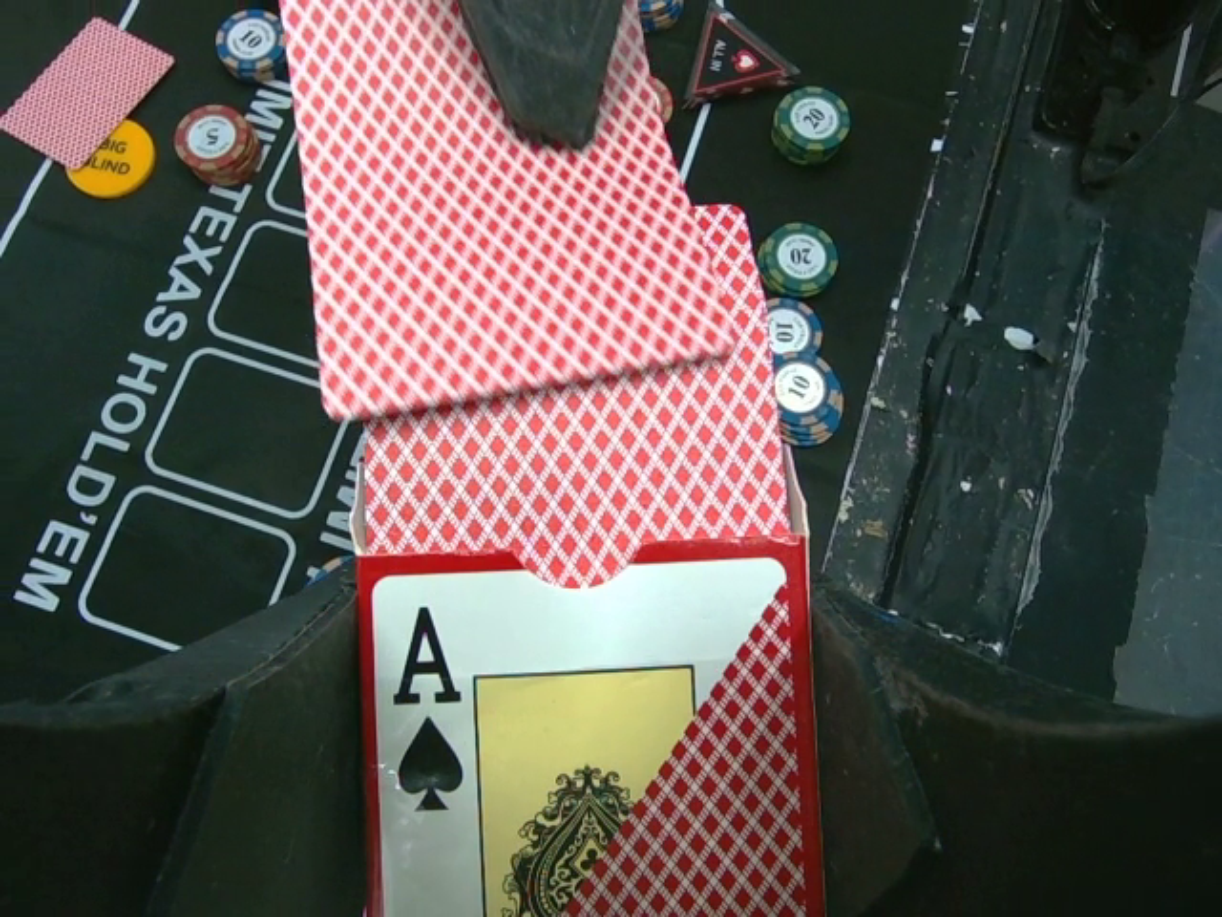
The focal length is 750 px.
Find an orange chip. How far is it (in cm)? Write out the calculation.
Pixel: (115, 163)
Edges: (85, 194), (150, 138)
Size in pixels = sqrt((150 - 85)^2 + (194 - 138)^2) = 86 px
True size ≈ 4.8 cm
Depth = focal length * true size / size in pixels = 750 * 4.8 / 86 = 41.9 cm
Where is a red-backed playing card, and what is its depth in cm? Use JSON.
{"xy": [487, 211], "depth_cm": 12.3}
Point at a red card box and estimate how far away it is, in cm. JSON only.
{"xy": [583, 728], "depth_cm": 10.3}
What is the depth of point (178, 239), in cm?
40.9
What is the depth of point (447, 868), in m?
0.10
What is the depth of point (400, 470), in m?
0.11
